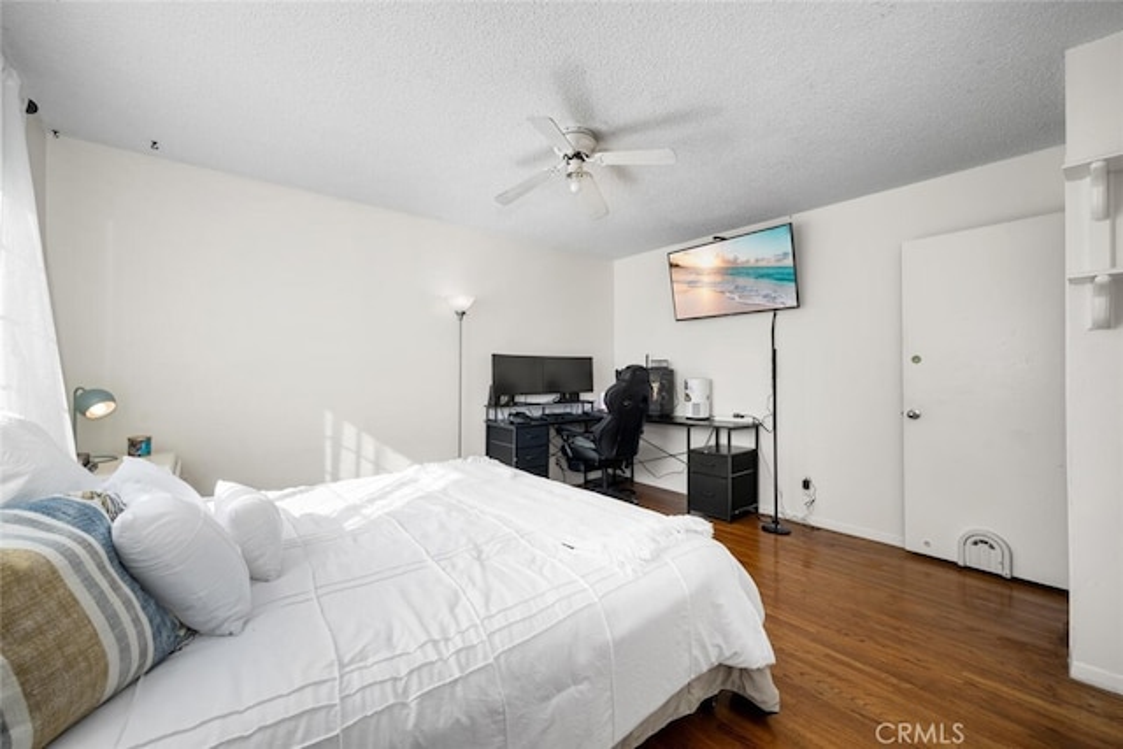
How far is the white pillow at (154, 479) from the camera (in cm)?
135.1
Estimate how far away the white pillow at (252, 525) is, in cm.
123.3
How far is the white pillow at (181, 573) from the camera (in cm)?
94.9
